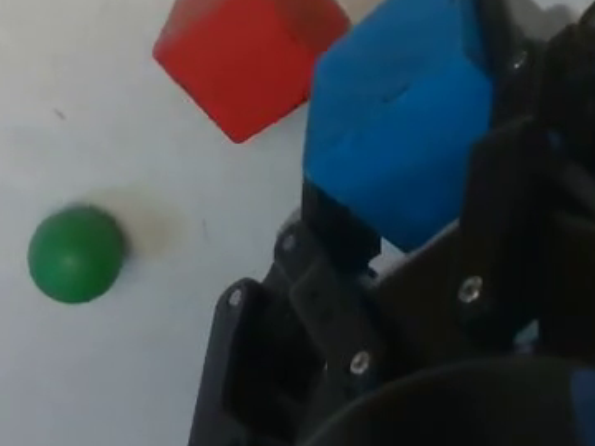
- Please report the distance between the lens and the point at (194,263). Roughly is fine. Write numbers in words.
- forty-nine centimetres
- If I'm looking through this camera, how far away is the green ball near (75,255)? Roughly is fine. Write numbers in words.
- forty-five centimetres
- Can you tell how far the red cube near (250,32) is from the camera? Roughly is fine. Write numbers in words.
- thirty-five centimetres
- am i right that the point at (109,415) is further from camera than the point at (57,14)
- yes
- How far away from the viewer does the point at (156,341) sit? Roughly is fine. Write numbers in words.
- fifty-three centimetres
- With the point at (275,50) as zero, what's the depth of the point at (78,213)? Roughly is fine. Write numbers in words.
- eleven centimetres
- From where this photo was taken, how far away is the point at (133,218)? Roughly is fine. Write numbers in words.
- forty-eight centimetres
